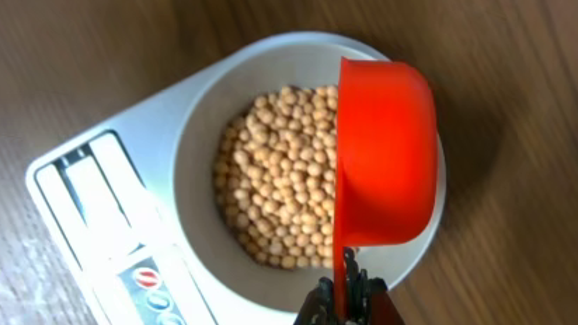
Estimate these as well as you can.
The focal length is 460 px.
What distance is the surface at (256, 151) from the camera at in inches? 9 inches.
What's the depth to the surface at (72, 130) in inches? 11 inches.
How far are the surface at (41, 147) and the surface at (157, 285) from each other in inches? 4 inches.
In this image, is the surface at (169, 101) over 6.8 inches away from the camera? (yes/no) Yes.
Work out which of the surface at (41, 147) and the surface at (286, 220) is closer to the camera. The surface at (286, 220).
